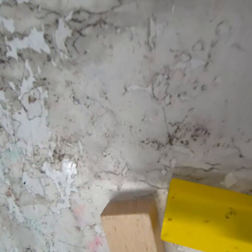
farther from camera (the spot at pixel (162,67) vs the spot at pixel (91,229)): the spot at pixel (91,229)
farther of the spot at pixel (240,114) and the spot at pixel (30,58): the spot at pixel (30,58)
the spot at pixel (230,3) depth value: 9.8 cm
the spot at pixel (122,13) depth value: 11.2 cm
range to the spot at pixel (199,200): 10.6 cm
